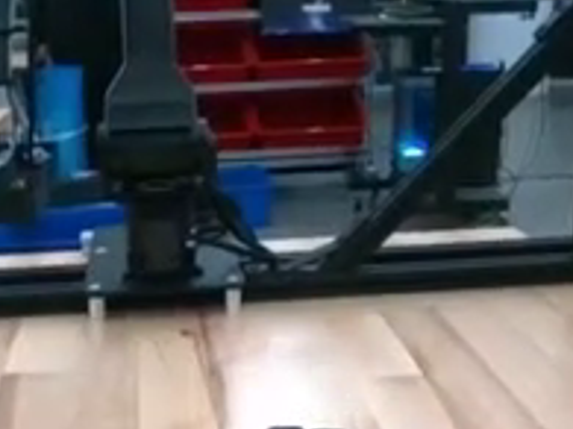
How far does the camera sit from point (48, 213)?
2.77 m, roughly.

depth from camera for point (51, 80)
About 4.12 m.

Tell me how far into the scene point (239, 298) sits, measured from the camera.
Close to 0.75 m.

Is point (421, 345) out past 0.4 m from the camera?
Yes

